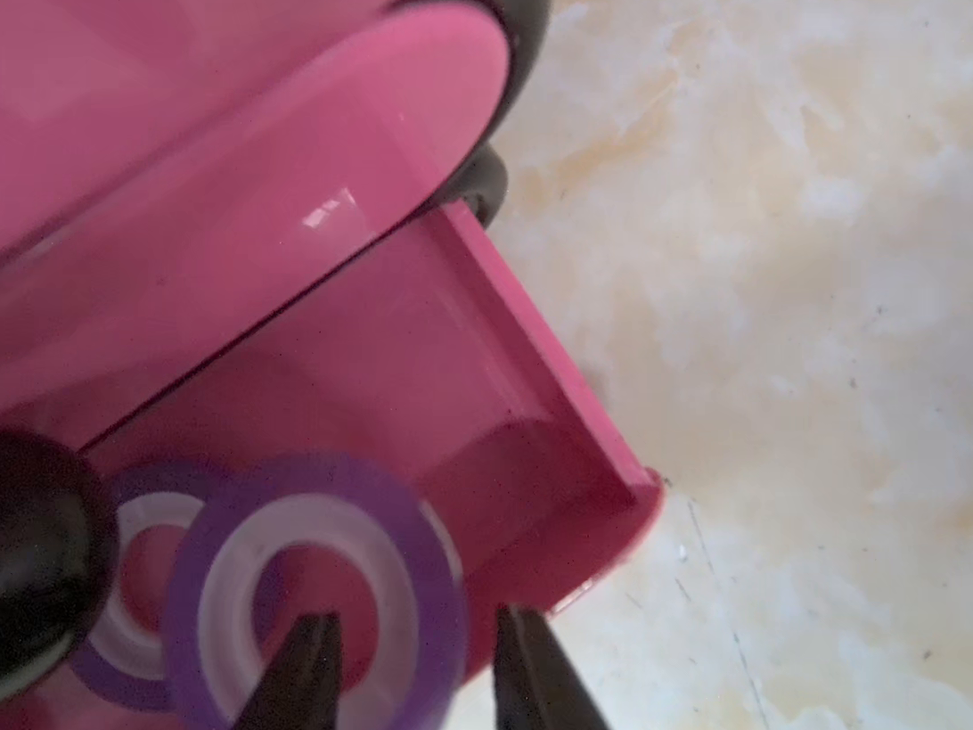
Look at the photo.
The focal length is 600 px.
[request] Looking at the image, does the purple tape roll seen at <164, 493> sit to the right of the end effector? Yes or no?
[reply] no
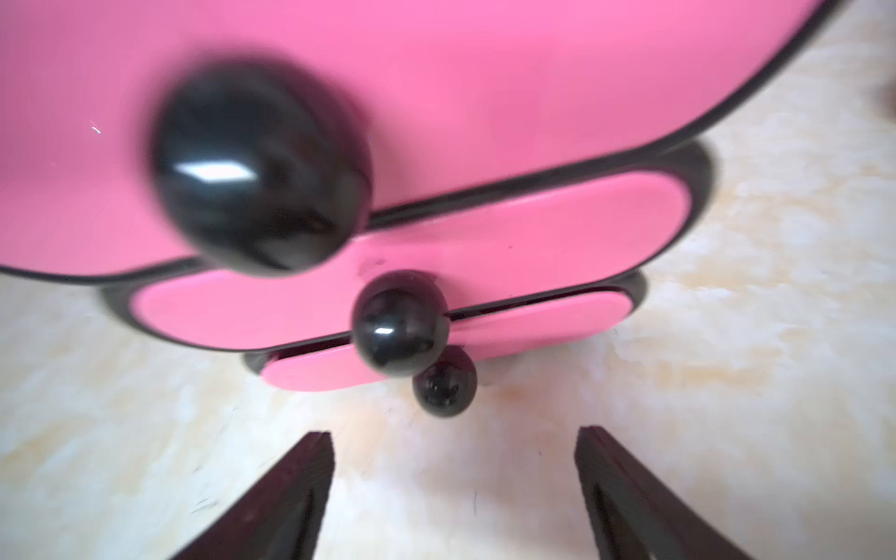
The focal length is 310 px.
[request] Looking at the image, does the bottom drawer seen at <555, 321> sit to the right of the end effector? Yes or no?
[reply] yes
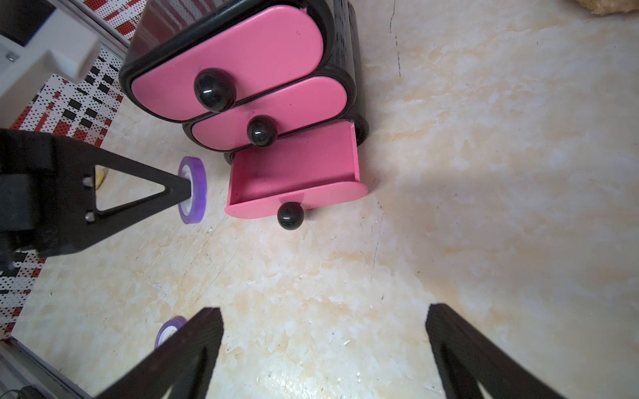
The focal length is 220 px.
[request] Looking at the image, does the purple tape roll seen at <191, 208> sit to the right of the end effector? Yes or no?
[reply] no
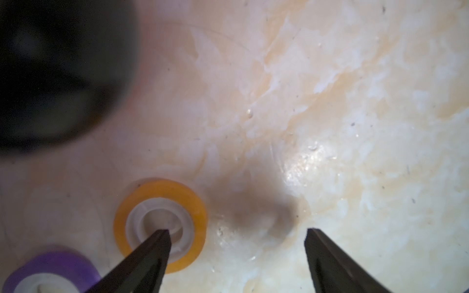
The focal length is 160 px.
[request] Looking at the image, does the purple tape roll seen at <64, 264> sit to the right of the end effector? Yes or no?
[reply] no
